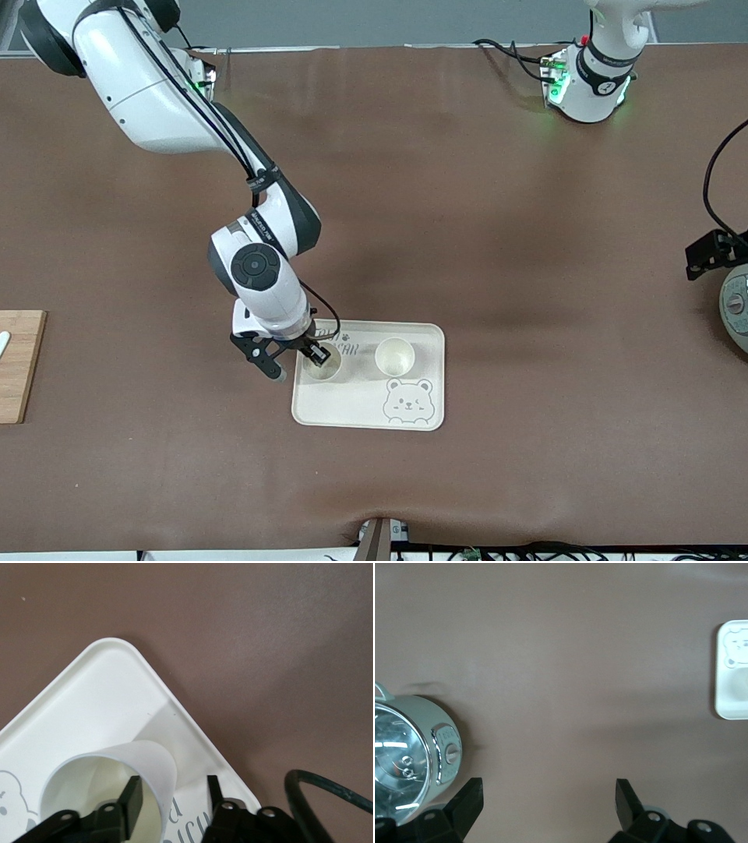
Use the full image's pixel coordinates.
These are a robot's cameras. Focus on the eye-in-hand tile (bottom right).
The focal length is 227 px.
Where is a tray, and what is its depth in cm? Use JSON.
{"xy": [732, 671], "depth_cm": 51.2}
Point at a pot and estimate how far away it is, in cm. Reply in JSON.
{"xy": [410, 761], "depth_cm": 48.2}
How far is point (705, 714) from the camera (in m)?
0.523
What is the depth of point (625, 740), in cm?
53.1
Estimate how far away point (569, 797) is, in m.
0.544
